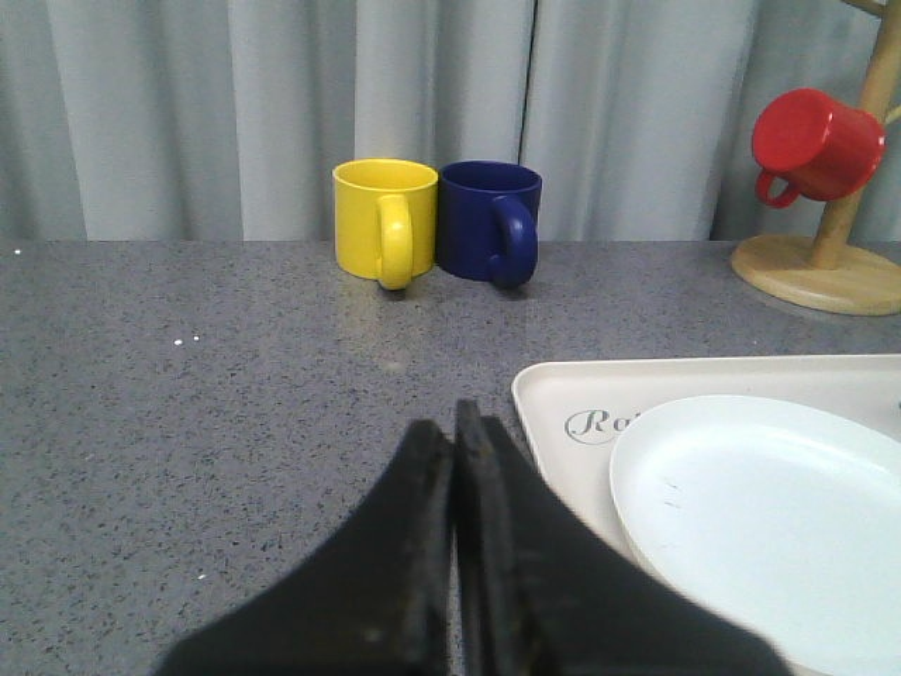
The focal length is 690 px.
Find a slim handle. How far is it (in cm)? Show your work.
Position in the image: (511, 268)
Opposite edges: (513, 197), (513, 286)
Span in the image = 286 − 197 = 89 px
Physical span ≈ 7.1 cm
Distance = focal length × physical span ÷ span in the image = 690 × 7.1 ÷ 89 = 55.0 cm
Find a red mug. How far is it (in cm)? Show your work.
Position in the image: (818, 144)
Opposite edges: (813, 89), (824, 200)
Span in the image = √((824 − 813)² + (200 − 89)²) = 112 px
Physical span ≈ 8.6 cm
Distance = focal length × physical span ÷ span in the image = 690 × 8.6 ÷ 112 = 53.0 cm
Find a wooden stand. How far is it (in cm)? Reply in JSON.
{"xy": [821, 273], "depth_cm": 60.6}
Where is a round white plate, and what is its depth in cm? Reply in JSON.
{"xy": [758, 506], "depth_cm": 35.8}
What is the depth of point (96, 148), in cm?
59.1
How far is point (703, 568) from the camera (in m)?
0.320
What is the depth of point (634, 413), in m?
0.427
